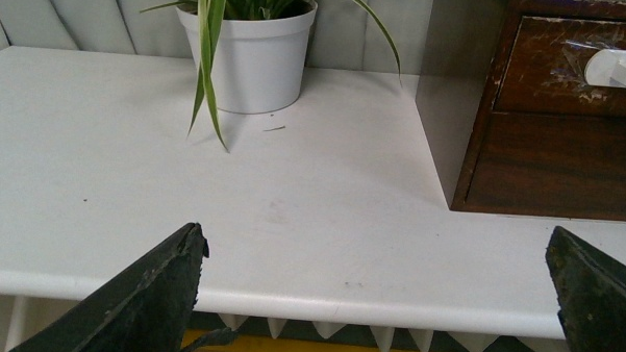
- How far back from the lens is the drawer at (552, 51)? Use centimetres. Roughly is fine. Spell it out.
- thirty-two centimetres
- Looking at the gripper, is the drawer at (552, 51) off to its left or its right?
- right
